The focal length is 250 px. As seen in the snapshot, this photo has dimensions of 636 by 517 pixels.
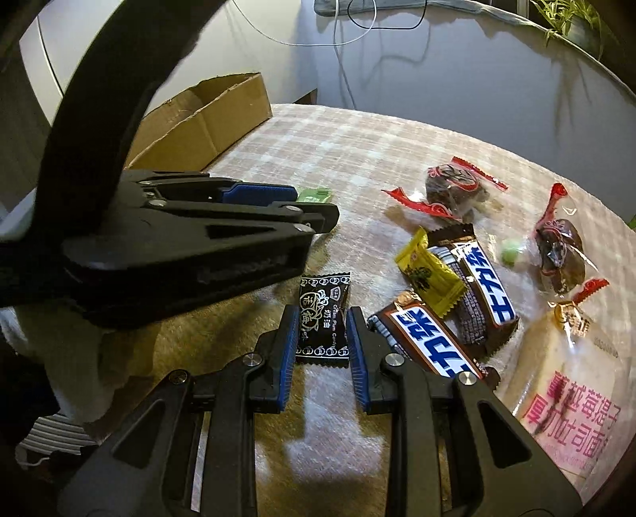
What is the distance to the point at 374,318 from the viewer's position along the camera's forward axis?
0.108 m

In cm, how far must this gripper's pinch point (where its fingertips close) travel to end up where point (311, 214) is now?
5.7

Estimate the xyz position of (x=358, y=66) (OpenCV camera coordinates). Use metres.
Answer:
(0.110, -0.515, 0.535)

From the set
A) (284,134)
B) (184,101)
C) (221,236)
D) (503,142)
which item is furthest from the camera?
(503,142)

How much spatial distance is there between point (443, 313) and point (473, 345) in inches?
0.97

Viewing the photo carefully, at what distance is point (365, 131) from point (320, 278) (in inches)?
6.83

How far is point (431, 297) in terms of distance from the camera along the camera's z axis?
12.0 centimetres

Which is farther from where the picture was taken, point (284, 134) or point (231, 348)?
point (284, 134)

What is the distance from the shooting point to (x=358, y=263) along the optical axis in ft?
0.480

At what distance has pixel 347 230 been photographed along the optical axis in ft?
0.527

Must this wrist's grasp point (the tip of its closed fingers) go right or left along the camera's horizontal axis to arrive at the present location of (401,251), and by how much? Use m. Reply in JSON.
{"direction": "right", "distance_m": 0.050}

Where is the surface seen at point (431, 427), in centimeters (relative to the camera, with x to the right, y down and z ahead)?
(2.8, 4.5, 4.5)

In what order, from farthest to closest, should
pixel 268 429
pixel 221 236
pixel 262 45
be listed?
1. pixel 262 45
2. pixel 268 429
3. pixel 221 236

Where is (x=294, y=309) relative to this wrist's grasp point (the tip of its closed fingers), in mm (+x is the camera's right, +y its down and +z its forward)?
(-13, -9, -15)

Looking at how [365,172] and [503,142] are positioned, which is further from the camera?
[503,142]

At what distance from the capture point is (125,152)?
4.5cm

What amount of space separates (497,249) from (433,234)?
5.2 cm

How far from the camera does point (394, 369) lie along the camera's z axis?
0.231 ft

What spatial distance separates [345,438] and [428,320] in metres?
0.069

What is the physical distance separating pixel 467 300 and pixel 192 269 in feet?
0.385

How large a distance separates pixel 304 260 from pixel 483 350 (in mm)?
101

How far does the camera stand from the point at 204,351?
124mm

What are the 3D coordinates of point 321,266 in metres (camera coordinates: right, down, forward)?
(0.001, 0.009, 0.149)

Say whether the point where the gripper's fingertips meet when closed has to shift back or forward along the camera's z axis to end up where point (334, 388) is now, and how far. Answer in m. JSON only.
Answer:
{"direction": "back", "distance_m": 0.022}

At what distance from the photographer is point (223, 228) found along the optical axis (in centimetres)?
7.2

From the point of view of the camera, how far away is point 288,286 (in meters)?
0.143

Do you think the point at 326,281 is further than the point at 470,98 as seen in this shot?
No
